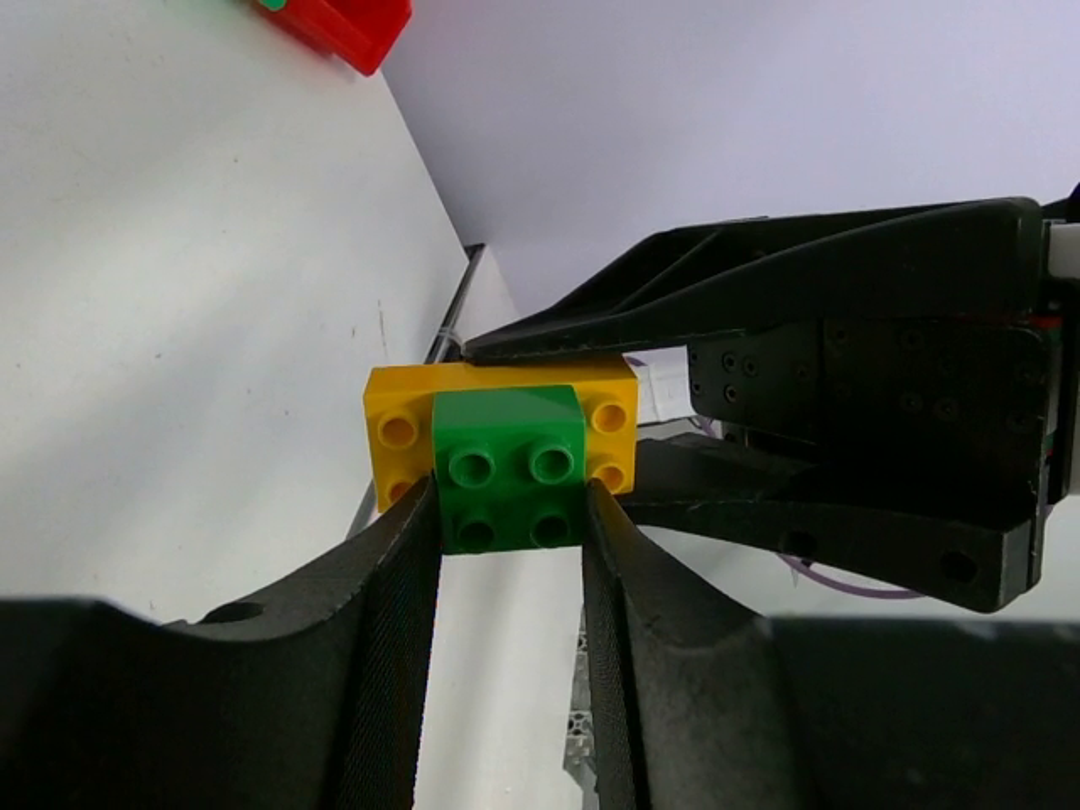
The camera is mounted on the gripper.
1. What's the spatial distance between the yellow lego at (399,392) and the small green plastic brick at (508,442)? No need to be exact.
Best guess: 3 cm.
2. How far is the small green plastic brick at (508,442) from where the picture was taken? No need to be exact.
Roughly 14 cm from the viewpoint.
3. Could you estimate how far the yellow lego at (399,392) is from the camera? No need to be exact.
About 15 cm.
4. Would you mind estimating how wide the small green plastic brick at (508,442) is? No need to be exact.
About 3 cm.
